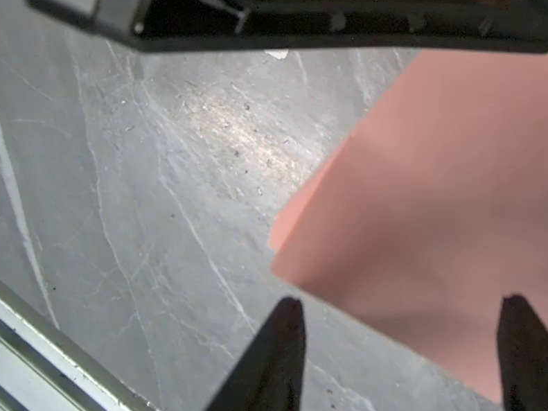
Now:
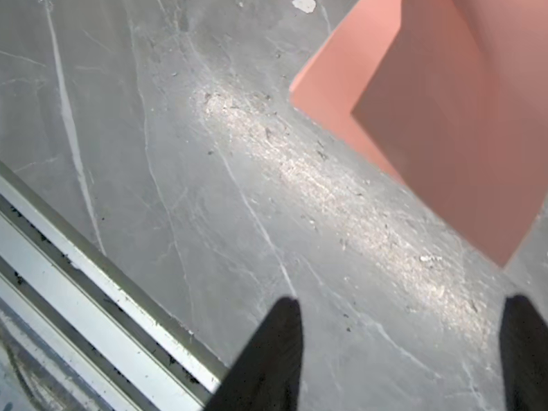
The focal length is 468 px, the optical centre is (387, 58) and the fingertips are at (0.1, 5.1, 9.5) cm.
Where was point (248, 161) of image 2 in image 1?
[216, 225]
